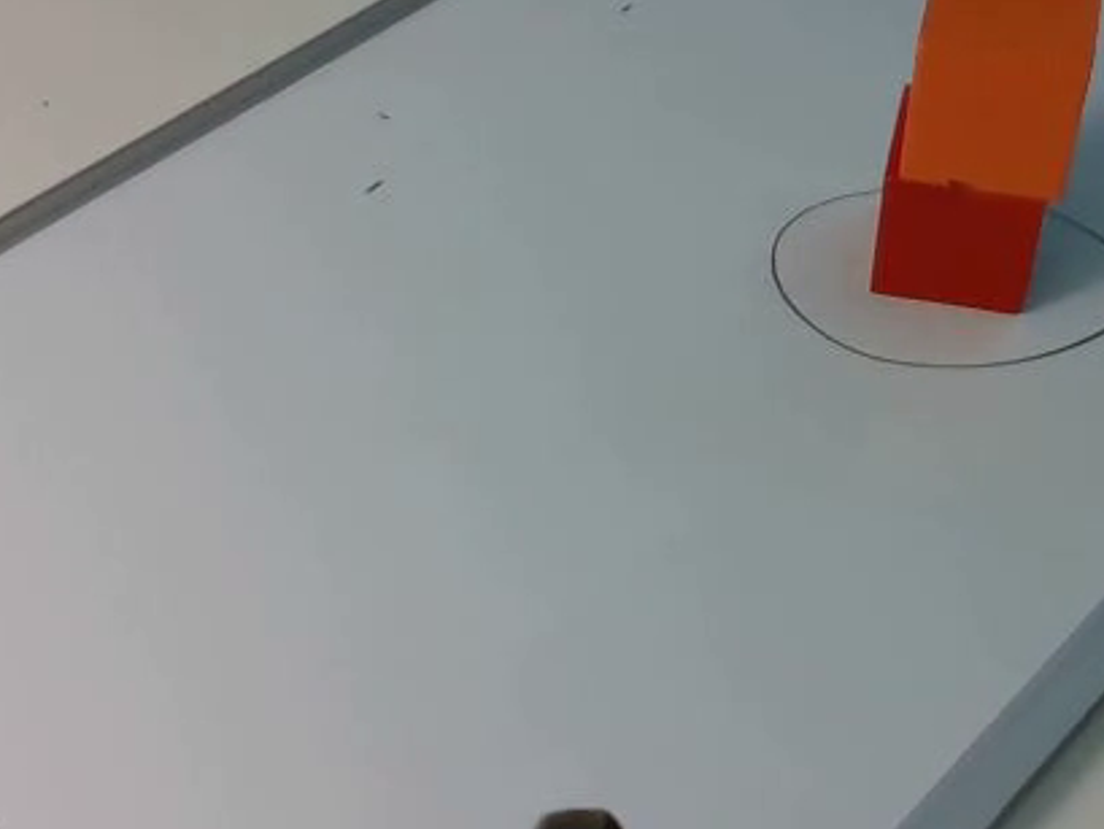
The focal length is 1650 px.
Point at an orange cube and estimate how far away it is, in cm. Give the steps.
Location: (1008, 68)
Opposite edges: (901, 110), (1075, 147)
Size in pixels = sqrt((1075 - 901)^2 + (147 - 110)^2) = 178 px
Real size ≈ 5.1 cm
Depth = focal length * real size / size in pixels = 1650 * 5.1 / 178 = 47.3 cm
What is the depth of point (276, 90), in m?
0.631
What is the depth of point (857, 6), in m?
0.653
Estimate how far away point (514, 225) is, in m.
0.572
